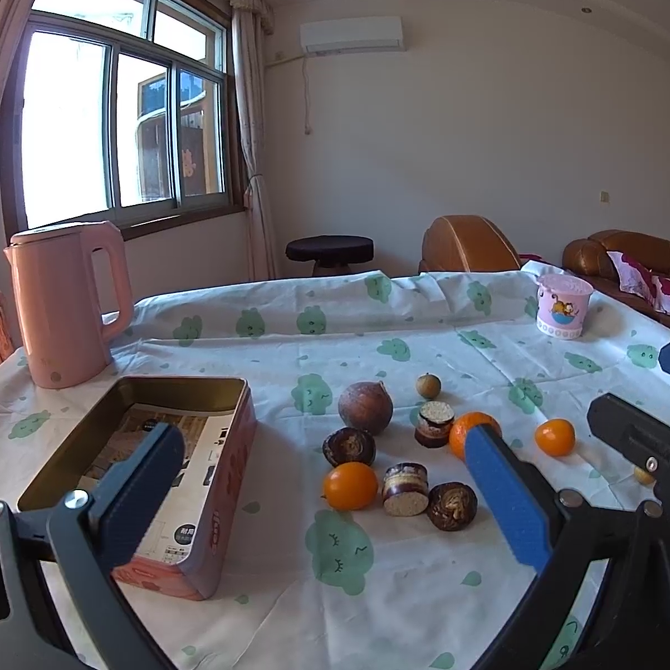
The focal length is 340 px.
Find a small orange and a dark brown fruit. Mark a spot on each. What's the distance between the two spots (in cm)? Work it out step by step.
Small orange: at (352, 484), depth ≈ 21.6 cm
Dark brown fruit: at (349, 444), depth ≈ 26.0 cm
Difference across the image ≈ 1.5 cm
Depth difference = 26.0 - 21.6 = 4.4 cm
Straight-line distance = √(difference across the image² + depth difference²) = √(1.5² + 4.4²) = 4.6 cm
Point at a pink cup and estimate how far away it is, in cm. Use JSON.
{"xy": [562, 296], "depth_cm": 42.7}
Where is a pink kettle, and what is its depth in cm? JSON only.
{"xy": [64, 331], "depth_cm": 36.4}
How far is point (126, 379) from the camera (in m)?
0.317
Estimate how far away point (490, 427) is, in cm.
10.0
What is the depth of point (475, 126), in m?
2.057
